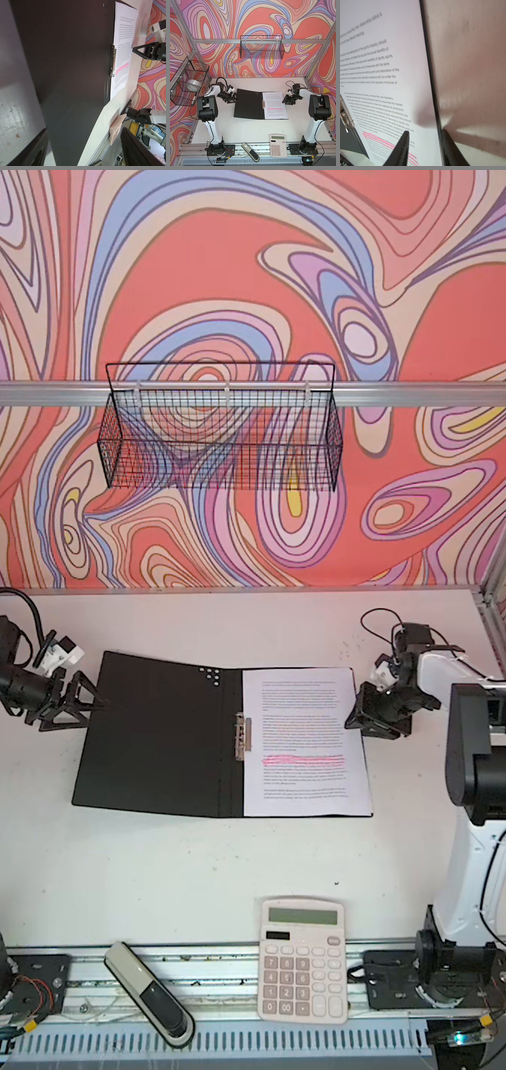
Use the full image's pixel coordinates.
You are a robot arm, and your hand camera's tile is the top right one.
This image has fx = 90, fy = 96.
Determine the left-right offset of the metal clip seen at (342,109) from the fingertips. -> Left: 17.1 centimeters
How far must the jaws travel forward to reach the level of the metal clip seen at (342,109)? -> Approximately 9.2 centimeters
